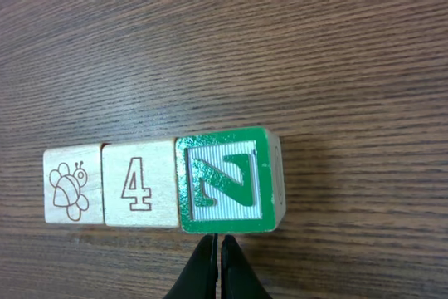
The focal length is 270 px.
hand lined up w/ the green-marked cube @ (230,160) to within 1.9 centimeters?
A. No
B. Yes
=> A
